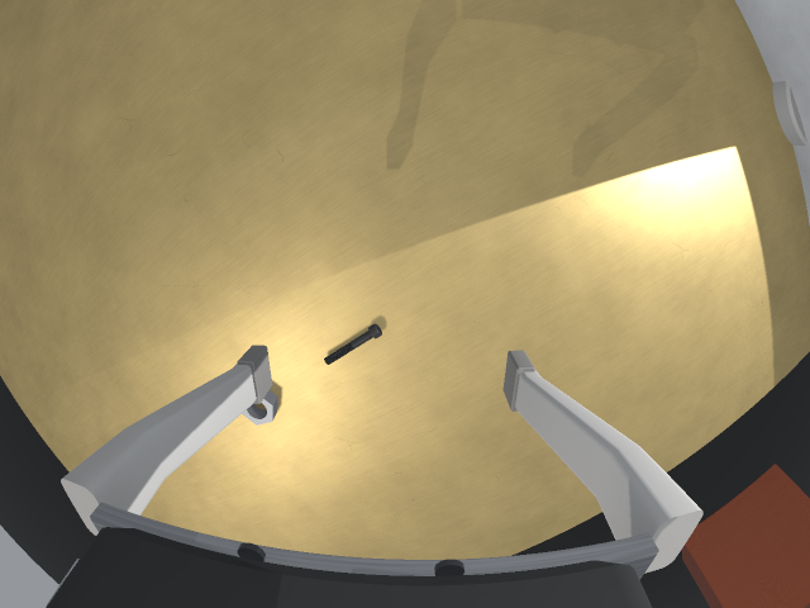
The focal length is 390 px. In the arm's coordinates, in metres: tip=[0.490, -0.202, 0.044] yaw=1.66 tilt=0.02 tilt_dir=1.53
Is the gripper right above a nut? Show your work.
Nut: at (261, 413)
Going straight down, the gripper lands at: (393, 291)
Offset right in the image: about -0.103 m
Offset up in the image: about -0.096 m
Image right, in the arm's axes = (cos(yaw), sin(yaw)) = (cos(1.66), sin(1.66)) = (-0.089, 0.996)
Image up, in the arm's axes = (-sin(yaw), cos(yaw)) = (-0.996, -0.089)
Move = offset right * image right + offset up * image up = -0.103 * (-0.089, 0.996) + (-0.096) * (-0.996, -0.089) = (0.105, -0.094) m
Target = tip + move = (0.490, -0.202) + (0.105, -0.094) = (0.595, -0.296) m
Distance to move = sqrt(0.105^2 + (-0.094)^2) = 0.141 m
Lined up (within 0.02 m)? 0.141 >= 0.02, so no
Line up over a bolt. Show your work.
Bolt: at (355, 343)
Going straight down, the gripper lands at: (393, 291)
Offset right in the image: about -0.026 m
Offset up in the image: about -0.034 m
Image right, in the arm's axes = (cos(yaw), sin(yaw)) = (cos(1.66), sin(1.66)) = (-0.089, 0.996)
Image up, in the arm's axes = (-sin(yaw), cos(yaw)) = (-0.996, -0.089)
Move = offset right * image right + offset up * image up = -0.026 * (-0.089, 0.996) + (-0.034) * (-0.996, -0.089) = (0.036, -0.023) m
Target = tip + move = (0.490, -0.202) + (0.036, -0.023) = (0.526, -0.225) m
Distance to move = sqrt(0.036^2 + (-0.023)^2) = 0.043 m
Lined up to begin with (within 0.02 m)? 0.043 >= 0.02, so no
